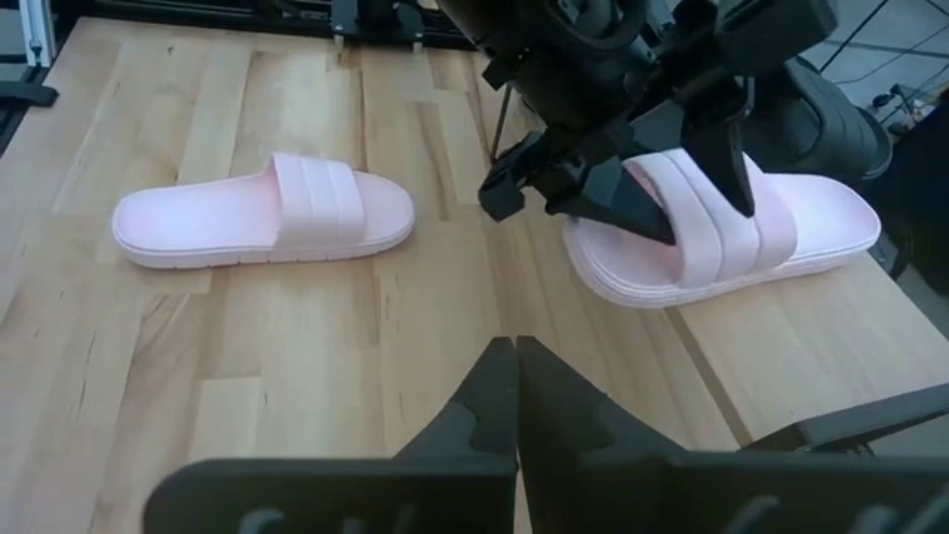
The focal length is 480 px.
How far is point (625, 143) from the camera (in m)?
0.232
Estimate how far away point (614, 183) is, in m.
0.260
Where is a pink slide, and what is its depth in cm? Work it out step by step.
Position in the image: (307, 212)
Opposite edges: (114, 218), (411, 201)
Size in pixels = sqrt((411 - 114)**2 + (218 - 201)**2) = 297 px
Physical size ~ 25.0 cm
Distance from the camera = focal length * physical size / size in pixels = 480 * 25.0 / 297 = 40.4 cm
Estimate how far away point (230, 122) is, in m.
0.531
